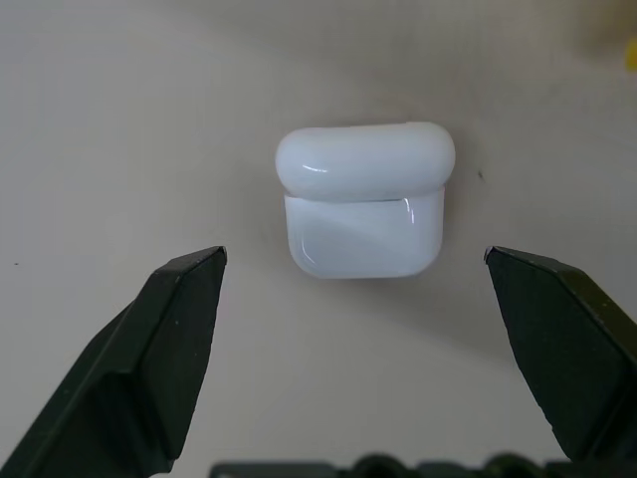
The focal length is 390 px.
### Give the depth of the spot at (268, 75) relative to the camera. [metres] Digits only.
0.120

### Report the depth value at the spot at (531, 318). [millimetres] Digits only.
82

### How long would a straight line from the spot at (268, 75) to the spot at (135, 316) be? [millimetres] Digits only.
85

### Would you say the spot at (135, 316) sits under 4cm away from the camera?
no

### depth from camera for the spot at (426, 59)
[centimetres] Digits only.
11.6

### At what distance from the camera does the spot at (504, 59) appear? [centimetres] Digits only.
11.4

